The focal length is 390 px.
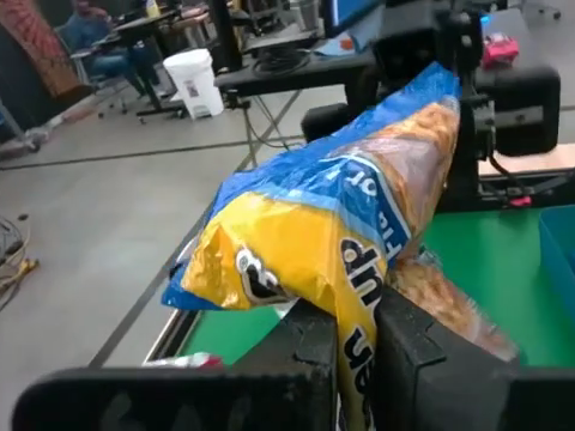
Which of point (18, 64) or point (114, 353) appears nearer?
point (114, 353)

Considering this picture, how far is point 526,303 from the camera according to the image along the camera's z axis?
416 mm

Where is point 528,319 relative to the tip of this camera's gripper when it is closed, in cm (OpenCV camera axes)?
(24.5, 9.2, 29.2)

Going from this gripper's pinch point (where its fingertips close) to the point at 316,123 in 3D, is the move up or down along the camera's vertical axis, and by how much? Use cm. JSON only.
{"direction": "up", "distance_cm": 9.6}

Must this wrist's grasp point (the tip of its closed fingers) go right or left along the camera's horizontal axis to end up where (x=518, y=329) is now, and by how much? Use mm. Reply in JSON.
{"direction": "right", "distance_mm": 228}

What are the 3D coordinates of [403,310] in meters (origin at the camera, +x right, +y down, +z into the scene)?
(0.024, 0.019, 0.077)

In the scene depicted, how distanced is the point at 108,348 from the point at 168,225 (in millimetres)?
926

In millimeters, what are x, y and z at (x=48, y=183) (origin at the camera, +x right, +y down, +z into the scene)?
(-2182, -290, 3681)

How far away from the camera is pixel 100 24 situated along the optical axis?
4066 mm

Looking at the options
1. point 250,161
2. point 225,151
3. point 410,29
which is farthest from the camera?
point 225,151

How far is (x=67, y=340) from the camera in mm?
1893

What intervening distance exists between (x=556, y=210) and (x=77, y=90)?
614.0 centimetres

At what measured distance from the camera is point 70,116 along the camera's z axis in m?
5.18

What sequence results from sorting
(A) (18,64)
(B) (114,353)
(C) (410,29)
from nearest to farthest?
(C) (410,29)
(B) (114,353)
(A) (18,64)

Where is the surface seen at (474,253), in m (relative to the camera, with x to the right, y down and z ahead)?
(0.249, 0.050, 0.498)

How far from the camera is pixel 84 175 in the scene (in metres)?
3.62

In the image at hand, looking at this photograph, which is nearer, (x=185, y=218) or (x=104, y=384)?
(x=104, y=384)

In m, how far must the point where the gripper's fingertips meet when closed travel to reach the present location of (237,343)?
0.41

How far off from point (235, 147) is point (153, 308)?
1.71 meters

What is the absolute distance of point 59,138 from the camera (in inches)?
190.02

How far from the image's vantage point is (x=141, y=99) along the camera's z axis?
4899mm

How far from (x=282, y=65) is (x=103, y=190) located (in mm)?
2701

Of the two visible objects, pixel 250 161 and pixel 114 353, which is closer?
pixel 114 353

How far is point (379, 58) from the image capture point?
0.927 feet

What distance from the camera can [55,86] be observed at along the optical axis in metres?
5.25

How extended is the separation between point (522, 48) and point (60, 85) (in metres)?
5.82

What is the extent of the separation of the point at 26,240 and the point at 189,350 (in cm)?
291.7
